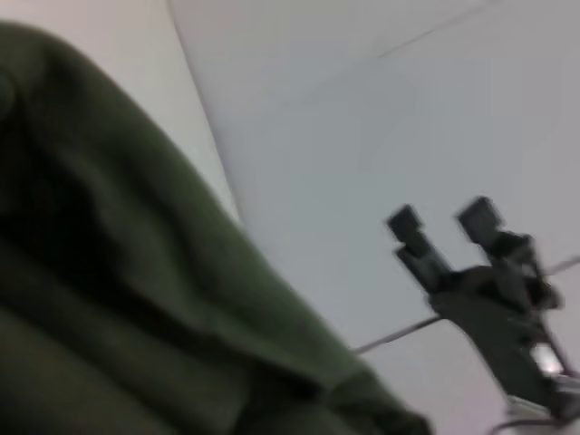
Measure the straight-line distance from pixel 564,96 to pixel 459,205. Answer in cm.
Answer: 20.2 cm
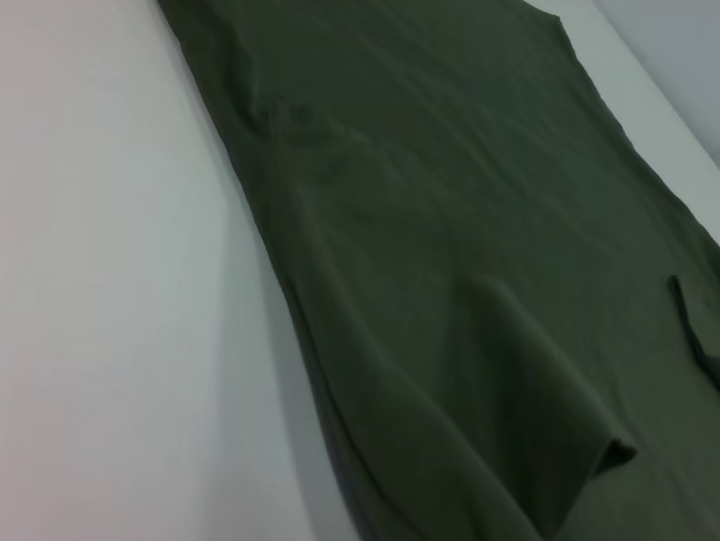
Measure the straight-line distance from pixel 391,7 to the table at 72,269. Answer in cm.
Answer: 37.9 cm
